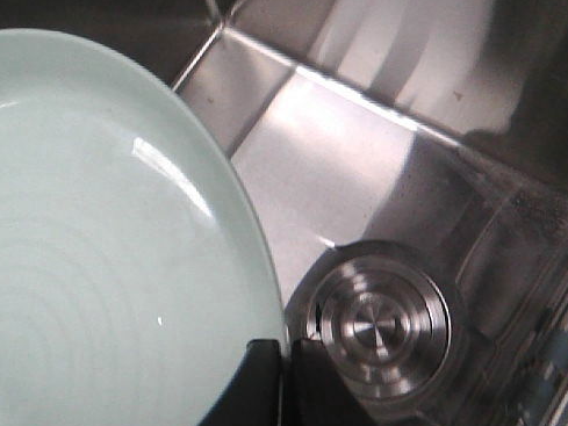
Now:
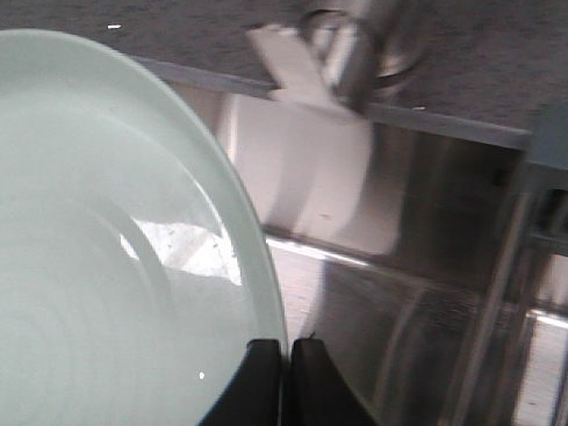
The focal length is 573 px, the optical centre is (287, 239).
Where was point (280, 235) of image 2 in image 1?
[382, 101]
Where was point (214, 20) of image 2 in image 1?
out of view
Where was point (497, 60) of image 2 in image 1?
out of view
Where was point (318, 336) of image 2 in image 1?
[403, 198]
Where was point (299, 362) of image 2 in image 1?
on the gripper
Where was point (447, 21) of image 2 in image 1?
out of view
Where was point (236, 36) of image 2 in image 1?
out of view
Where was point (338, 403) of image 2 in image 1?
on the gripper
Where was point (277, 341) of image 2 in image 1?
on the gripper
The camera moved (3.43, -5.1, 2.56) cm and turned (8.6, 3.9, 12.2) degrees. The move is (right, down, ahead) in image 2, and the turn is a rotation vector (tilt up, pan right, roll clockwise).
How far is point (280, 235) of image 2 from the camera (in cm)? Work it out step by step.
In image 1: (382, 101)
Lens distortion: small
With the camera's turn undone = (382, 101) rotated by (-8.6, -3.9, -12.2) degrees = (319, 177)
Parallax in y = 177 - 235 = -58 px
Pixels from centre = 177 - 239 = -62 px
Depth = (focal length * move down - pixels from centre * move ahead) / parallax = (573 * (-5.1) - (-62) * 2.56) / (-58) = (-2922.3 - (-158.72)) / (-58) = -2763.58 / (-58) = 47.6 cm
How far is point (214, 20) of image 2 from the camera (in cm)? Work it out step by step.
In image 1: out of view, so can't triangulate
Estimated depth ≈ 32.7 cm
